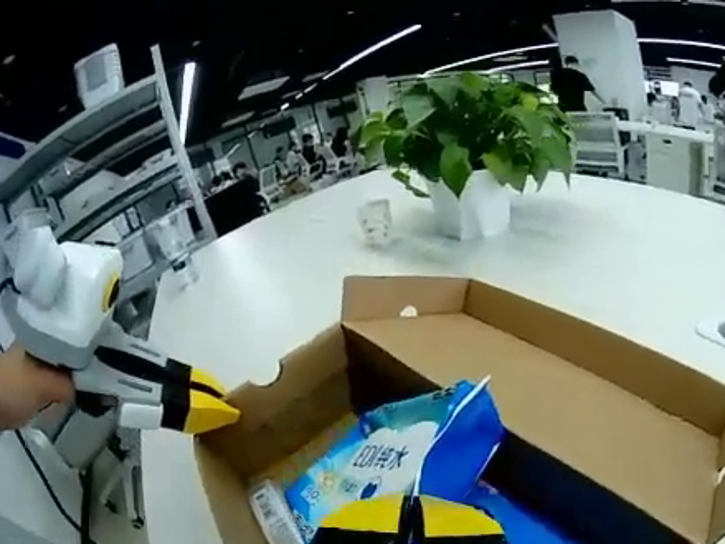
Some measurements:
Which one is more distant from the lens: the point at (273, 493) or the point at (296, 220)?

the point at (296, 220)

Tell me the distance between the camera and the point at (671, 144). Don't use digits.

one hundred eighty-three centimetres

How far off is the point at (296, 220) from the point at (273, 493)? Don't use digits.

one hundred seven centimetres

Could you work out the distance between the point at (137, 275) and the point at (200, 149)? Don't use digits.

four hundred thirty-one centimetres

